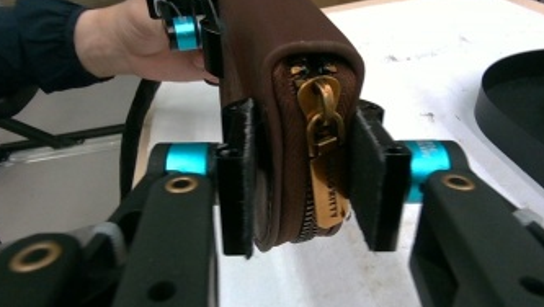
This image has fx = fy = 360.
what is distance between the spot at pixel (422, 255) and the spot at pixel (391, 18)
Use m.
0.501 metres
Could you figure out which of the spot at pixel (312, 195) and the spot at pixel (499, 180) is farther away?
The spot at pixel (499, 180)
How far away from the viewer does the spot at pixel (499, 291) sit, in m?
0.049 metres
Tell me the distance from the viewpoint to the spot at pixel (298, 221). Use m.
0.107 metres
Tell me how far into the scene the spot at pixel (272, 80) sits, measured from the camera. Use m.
0.095 metres
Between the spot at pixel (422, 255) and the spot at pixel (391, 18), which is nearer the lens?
The spot at pixel (422, 255)
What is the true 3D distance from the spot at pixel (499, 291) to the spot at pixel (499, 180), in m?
0.240 metres
